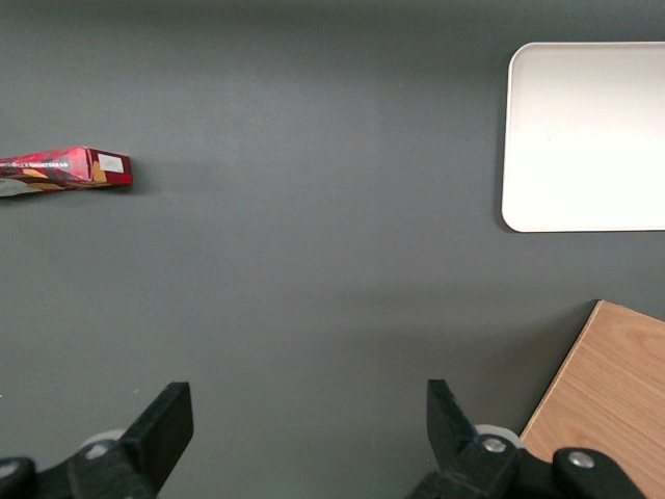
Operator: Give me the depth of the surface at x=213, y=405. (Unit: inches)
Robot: About 25.5 in from the camera.
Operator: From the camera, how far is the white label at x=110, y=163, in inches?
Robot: About 20.7 in.
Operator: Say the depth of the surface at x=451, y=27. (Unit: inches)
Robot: Somewhere near 22.0 in.
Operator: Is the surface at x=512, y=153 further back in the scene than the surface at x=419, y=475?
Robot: Nope.
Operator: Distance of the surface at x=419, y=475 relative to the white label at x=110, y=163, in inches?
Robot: That's roughly 26.6 in.
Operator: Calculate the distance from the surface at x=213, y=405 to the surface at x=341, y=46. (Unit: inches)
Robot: It comes to 22.8 in.
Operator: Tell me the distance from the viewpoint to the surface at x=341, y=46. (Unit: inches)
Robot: 22.1 in or so.
